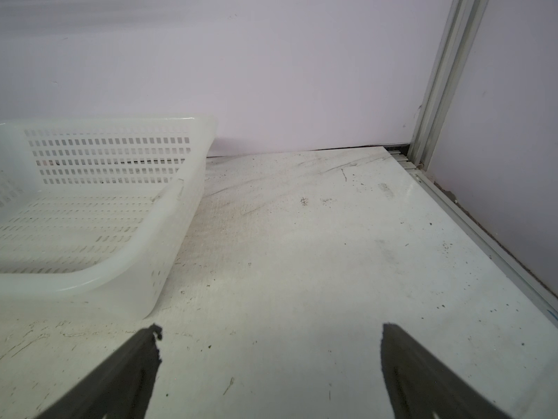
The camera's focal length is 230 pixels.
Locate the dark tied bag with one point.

I don't see the dark tied bag anywhere in the frame.

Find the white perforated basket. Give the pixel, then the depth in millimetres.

<43, 281>, 127 millimeters

